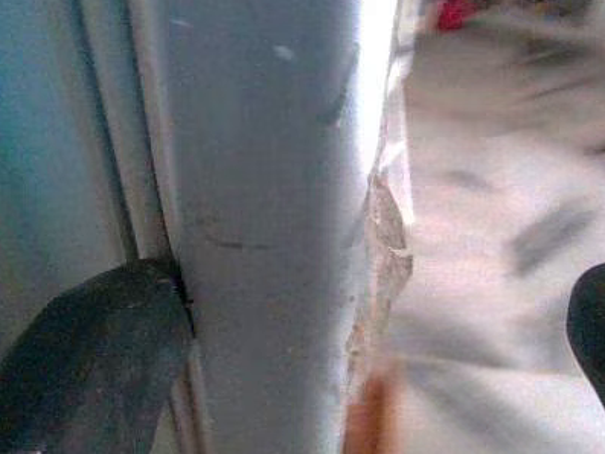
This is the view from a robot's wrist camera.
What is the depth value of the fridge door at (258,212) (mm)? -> 84 mm.
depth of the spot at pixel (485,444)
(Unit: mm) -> 900 mm.
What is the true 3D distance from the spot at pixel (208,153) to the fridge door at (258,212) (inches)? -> 0.4 in.
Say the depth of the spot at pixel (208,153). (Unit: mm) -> 79 mm.
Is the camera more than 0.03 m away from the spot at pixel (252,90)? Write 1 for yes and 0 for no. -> 1
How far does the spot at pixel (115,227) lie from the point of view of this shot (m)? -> 0.098 m.
